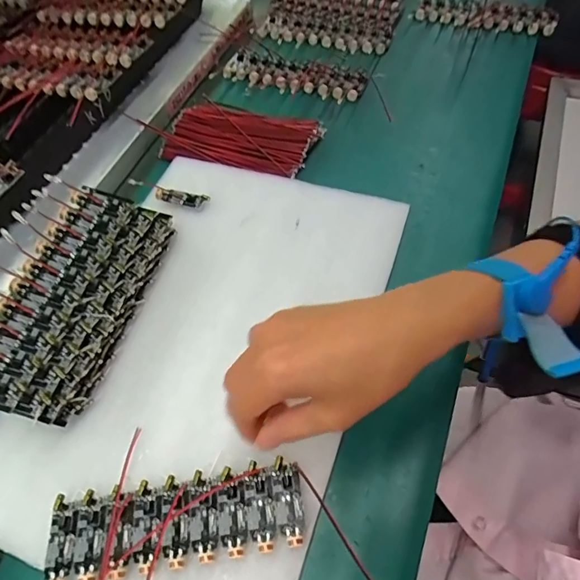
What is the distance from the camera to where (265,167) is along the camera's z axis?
40.1 cm

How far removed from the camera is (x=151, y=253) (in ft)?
1.074

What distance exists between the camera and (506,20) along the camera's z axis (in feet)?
1.658

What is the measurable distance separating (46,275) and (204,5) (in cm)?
42.8

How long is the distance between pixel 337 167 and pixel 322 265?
0.113 metres

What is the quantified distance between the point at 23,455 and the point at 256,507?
15.1 centimetres

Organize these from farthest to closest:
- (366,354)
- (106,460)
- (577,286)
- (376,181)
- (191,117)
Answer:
1. (191,117)
2. (376,181)
3. (106,460)
4. (577,286)
5. (366,354)

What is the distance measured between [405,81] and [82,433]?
1.425 feet

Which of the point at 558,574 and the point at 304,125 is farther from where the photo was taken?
the point at 304,125

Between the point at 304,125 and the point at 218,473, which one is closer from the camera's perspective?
the point at 218,473

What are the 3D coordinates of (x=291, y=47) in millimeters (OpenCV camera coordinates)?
(2, -276, 503)

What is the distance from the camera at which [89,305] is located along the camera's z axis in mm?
291

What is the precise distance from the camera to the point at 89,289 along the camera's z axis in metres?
0.296

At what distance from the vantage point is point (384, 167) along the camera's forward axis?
15.54 inches

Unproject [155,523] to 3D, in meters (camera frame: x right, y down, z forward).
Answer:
(-0.074, 0.129, 0.244)

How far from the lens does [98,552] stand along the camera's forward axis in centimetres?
23.8

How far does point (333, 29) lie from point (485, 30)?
175mm

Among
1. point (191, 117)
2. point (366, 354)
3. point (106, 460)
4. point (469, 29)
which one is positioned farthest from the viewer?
point (469, 29)

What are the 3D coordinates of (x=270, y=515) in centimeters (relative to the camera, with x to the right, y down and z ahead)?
(-1.1, 12.3, 24.1)

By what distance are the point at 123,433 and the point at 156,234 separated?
0.470 feet

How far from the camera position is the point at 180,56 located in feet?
1.631

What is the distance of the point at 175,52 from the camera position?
1.643 feet

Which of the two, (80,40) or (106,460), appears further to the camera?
(80,40)
